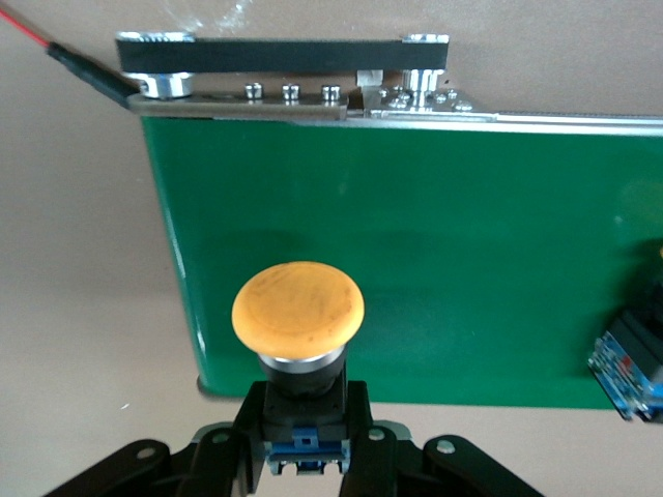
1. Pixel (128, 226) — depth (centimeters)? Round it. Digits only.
25
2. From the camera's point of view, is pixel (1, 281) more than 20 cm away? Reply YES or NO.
YES
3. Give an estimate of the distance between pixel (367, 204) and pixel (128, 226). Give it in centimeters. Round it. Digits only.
17
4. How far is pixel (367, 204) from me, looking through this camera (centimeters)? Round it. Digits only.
16
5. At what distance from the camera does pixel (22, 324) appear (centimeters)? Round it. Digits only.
29
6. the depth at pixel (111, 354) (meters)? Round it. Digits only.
0.31
